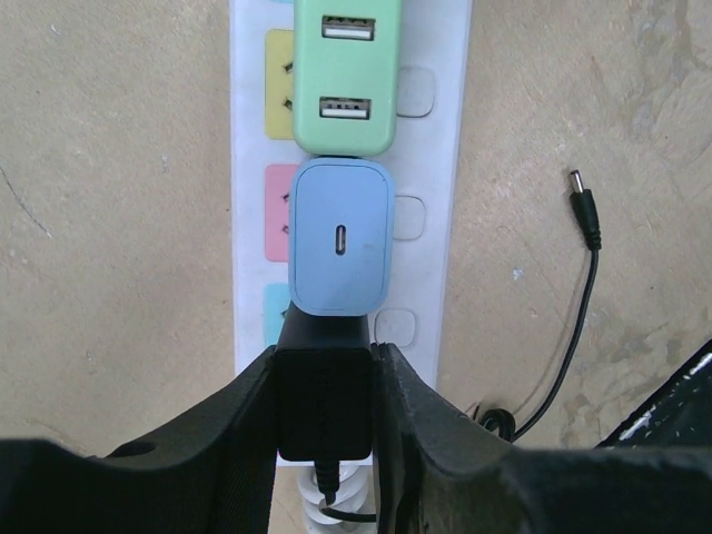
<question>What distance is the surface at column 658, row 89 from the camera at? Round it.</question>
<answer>19cm</answer>
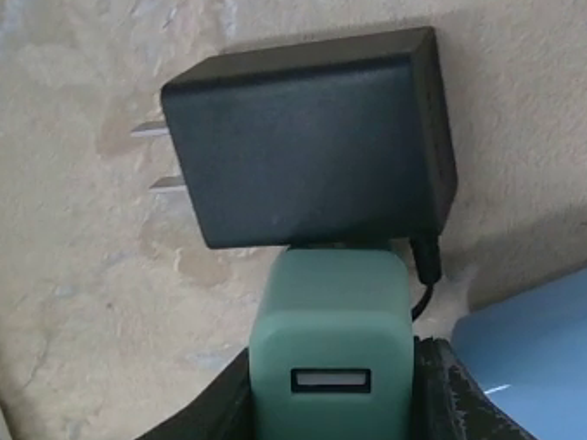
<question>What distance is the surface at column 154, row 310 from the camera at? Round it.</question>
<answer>20cm</answer>
